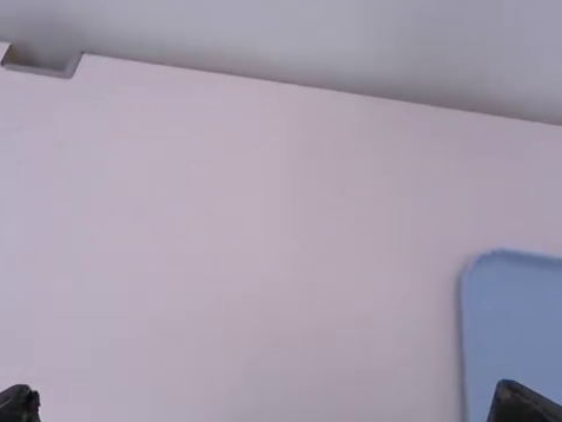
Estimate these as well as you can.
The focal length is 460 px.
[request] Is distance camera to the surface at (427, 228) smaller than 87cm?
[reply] Yep.
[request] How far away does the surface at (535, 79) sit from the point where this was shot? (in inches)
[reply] Along the camera's viewing axis, the surface at (535, 79) is 16.2in out.
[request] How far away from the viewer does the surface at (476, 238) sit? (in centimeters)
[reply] Seen from the camera, the surface at (476, 238) lies at a depth of 35.3cm.
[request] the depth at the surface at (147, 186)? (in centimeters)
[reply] In this image, the depth of the surface at (147, 186) is roughly 34.8cm.
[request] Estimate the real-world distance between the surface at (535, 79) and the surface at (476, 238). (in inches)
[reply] The 3D distance between the surface at (535, 79) and the surface at (476, 238) comes to 6.4in.
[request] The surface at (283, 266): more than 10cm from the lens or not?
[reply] Yep.
